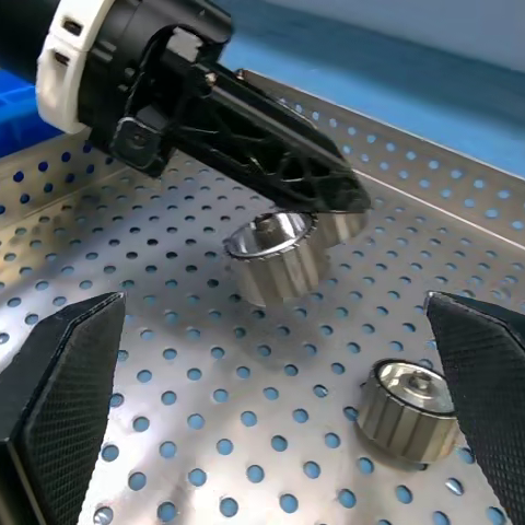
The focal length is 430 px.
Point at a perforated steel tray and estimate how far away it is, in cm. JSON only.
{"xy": [236, 396], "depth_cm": 17.7}
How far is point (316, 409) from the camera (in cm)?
17.4
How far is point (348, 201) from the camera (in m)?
0.16
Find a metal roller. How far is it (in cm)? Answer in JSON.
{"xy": [407, 410], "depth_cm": 14.9}
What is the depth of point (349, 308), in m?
0.21
